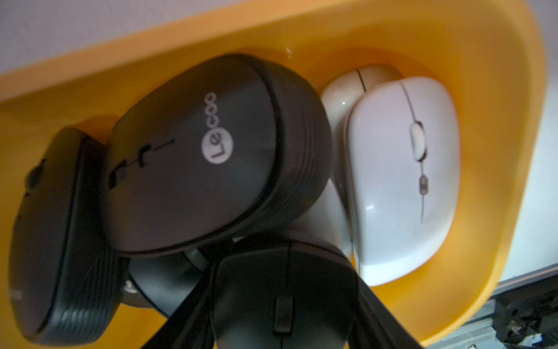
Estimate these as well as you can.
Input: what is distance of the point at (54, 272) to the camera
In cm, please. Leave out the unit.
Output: 7.6
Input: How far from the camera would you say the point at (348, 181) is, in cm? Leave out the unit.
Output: 9.7
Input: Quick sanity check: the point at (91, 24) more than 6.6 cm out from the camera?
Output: yes
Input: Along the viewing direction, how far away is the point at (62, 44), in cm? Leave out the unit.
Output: 10.0
